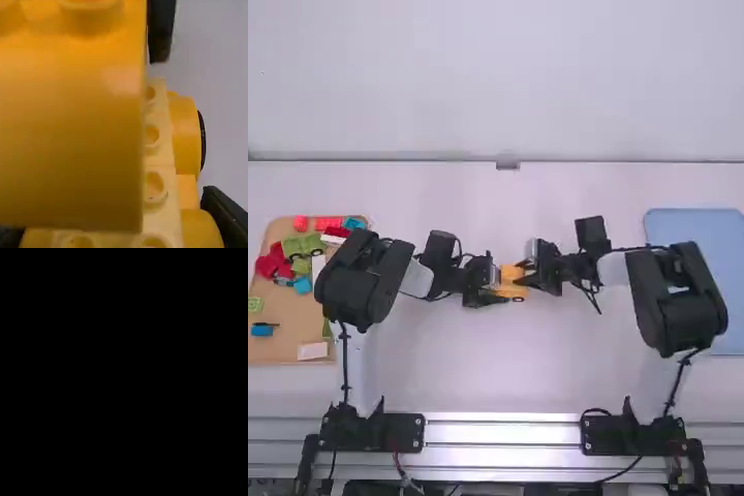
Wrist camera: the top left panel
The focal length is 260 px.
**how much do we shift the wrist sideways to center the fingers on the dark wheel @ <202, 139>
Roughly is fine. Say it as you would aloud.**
Three centimetres right.

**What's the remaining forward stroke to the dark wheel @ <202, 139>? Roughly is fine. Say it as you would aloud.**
One centimetre.

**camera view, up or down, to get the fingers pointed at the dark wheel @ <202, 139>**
Up.

